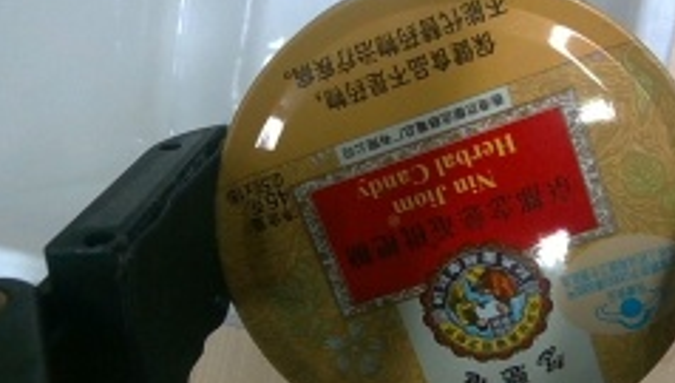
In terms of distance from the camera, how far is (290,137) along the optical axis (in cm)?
8.2

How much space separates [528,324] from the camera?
8.3cm

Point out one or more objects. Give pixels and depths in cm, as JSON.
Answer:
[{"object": "round gold candy tin", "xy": [466, 214], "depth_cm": 8.0}]

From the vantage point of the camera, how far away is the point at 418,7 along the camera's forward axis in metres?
0.07

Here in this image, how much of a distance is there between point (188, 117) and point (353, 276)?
0.20 meters

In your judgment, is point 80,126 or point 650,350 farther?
point 80,126

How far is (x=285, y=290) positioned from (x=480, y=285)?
2.7 centimetres

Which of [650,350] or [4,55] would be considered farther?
[4,55]

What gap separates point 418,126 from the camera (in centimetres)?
7.8

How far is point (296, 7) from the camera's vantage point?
0.826ft

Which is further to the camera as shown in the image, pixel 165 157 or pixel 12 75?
pixel 12 75

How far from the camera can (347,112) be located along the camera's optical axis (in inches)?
3.12

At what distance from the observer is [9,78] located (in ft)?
0.63

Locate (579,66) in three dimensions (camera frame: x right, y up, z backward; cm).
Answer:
(3.0, 1.6, -7.4)

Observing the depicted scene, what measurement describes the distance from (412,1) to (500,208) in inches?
1.14

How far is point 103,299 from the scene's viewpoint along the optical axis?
69mm

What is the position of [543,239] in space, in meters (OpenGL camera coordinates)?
(0.027, -0.006, -0.080)
